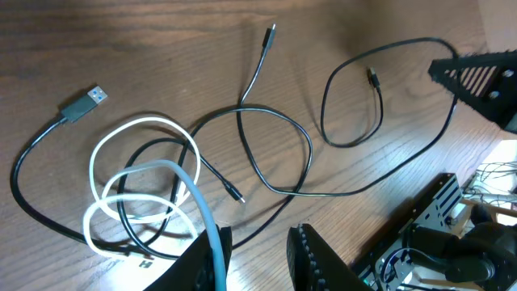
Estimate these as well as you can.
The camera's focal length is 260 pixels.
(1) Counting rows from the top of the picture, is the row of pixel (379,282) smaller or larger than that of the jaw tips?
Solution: Larger.
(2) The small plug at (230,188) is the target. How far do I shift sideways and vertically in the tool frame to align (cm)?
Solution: Left: 3.5 cm, down: 10.8 cm.
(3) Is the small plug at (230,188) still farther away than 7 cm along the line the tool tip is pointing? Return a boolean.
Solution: True
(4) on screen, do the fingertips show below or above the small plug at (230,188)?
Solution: Below.
